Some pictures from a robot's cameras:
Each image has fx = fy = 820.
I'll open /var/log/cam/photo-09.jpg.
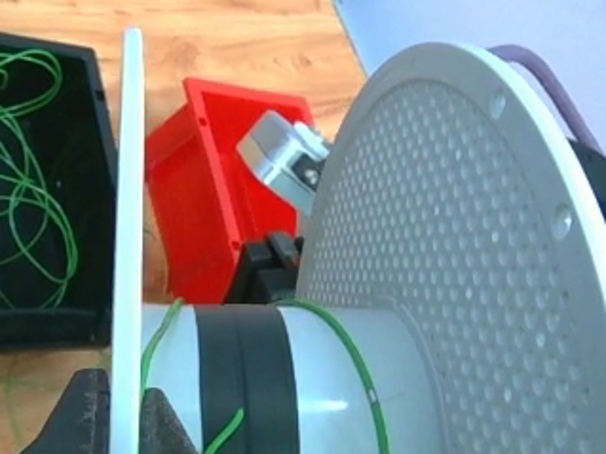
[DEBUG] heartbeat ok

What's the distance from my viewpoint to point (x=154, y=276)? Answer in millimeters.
~573 millimeters.
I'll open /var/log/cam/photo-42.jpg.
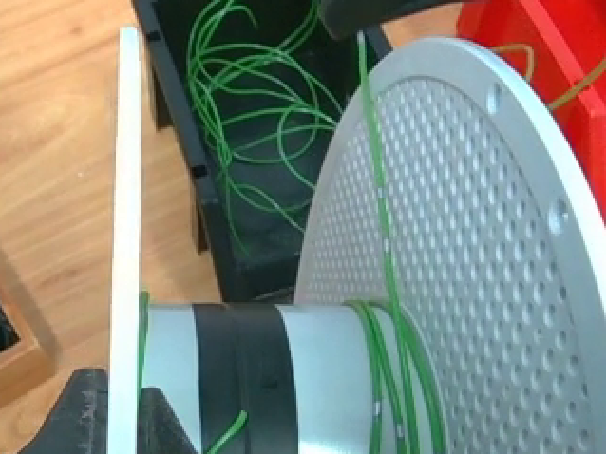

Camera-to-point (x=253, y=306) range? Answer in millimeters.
~184 millimeters.
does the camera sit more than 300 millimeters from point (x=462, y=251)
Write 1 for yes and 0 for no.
0
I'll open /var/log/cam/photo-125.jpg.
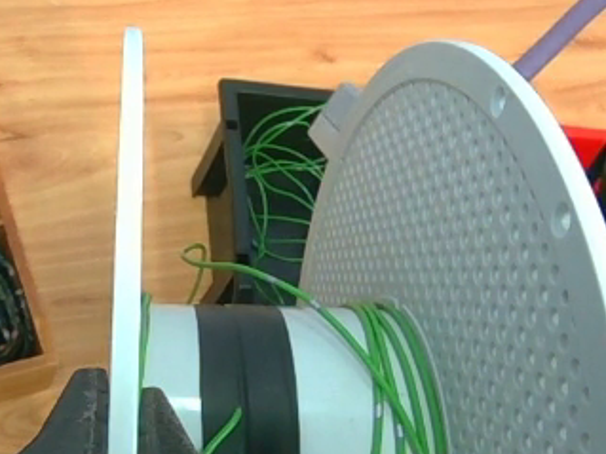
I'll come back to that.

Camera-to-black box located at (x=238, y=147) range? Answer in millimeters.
~489 millimeters.
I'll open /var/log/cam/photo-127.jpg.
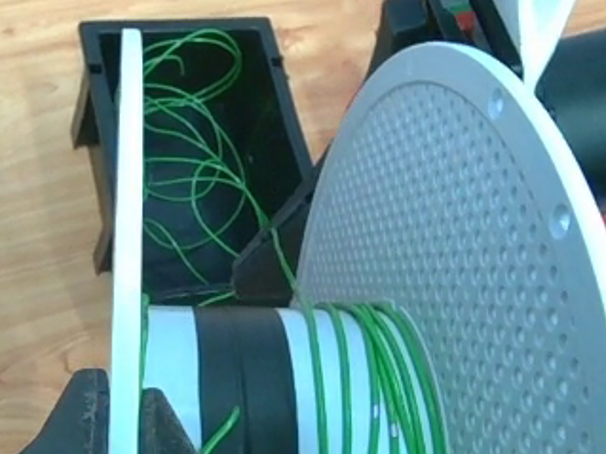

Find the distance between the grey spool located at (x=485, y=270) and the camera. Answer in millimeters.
~148 millimeters.
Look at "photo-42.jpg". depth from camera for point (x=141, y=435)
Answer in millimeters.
~108 millimeters.
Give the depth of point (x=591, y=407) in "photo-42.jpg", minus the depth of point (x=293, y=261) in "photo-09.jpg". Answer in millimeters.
-256 millimeters.
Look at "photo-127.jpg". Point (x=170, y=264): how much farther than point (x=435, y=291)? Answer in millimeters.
~339 millimeters.
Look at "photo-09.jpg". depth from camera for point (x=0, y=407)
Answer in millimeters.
~448 millimeters.
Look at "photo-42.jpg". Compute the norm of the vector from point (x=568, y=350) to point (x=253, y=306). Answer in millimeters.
~76 millimeters.
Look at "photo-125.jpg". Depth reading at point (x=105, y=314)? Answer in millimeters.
~491 millimeters.
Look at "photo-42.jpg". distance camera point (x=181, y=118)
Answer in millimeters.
~415 millimeters.
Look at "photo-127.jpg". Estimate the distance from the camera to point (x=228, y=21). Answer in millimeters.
~511 millimeters.
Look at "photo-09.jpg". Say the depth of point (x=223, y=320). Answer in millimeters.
~173 millimeters.
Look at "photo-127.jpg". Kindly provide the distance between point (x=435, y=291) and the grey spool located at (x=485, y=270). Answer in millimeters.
~18 millimeters.
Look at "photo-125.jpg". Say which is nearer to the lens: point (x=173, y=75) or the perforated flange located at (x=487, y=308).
The perforated flange located at (x=487, y=308).
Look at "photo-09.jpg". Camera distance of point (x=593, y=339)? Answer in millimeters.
~116 millimeters.
